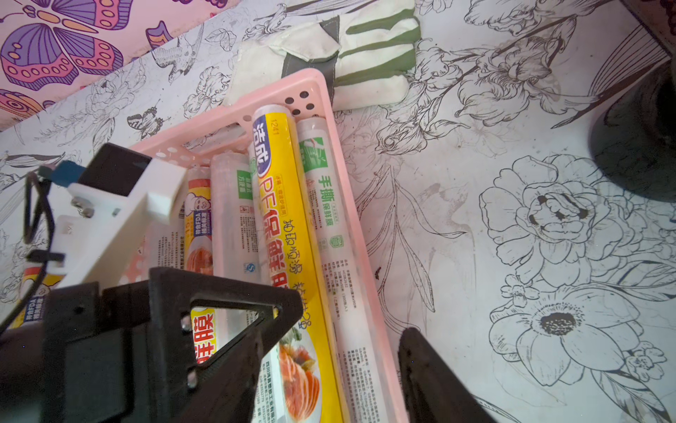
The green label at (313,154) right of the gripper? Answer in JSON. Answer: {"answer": false}
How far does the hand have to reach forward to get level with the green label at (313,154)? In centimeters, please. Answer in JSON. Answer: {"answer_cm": 15.5}
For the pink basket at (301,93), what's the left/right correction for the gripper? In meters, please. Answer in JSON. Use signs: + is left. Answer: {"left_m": 0.030}
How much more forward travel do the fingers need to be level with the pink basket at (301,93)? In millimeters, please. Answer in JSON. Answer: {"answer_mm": 174}
